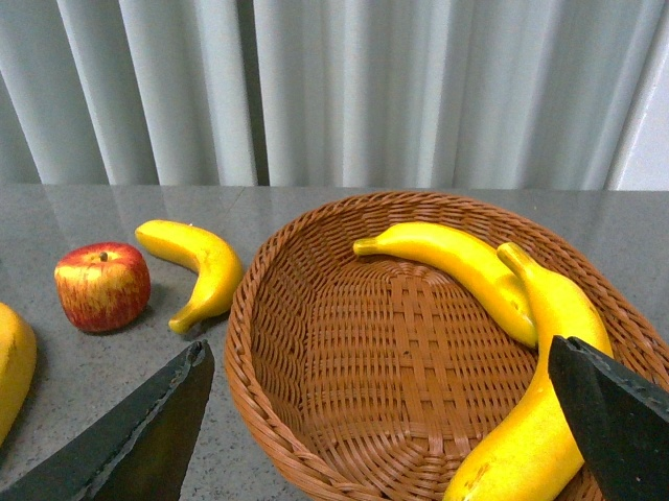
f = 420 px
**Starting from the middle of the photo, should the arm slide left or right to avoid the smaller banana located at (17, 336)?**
Right.

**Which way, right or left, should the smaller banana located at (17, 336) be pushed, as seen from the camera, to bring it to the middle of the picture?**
Right.

